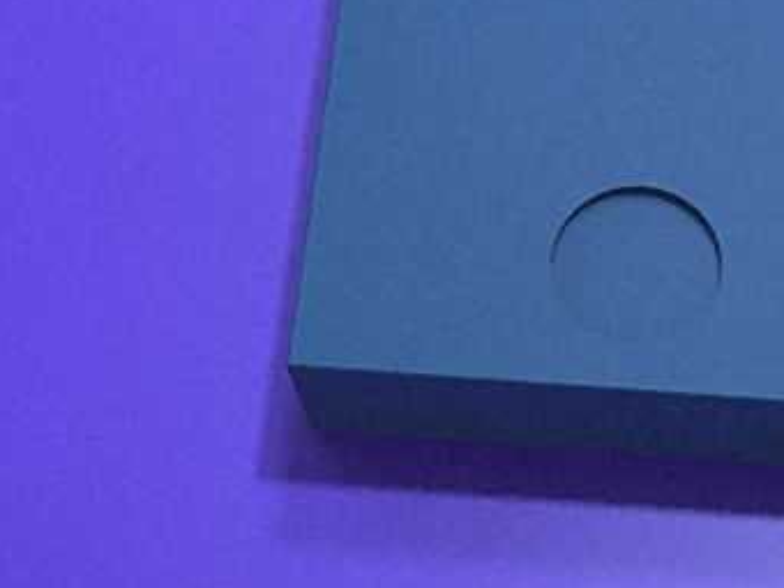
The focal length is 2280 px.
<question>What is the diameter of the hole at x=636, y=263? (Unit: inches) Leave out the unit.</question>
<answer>1.4</answer>
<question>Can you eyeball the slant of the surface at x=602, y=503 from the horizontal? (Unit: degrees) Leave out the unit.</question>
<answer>0</answer>
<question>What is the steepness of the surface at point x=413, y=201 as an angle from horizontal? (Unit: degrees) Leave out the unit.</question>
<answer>0</answer>
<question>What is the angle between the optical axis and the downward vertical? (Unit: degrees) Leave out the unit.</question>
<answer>23</answer>
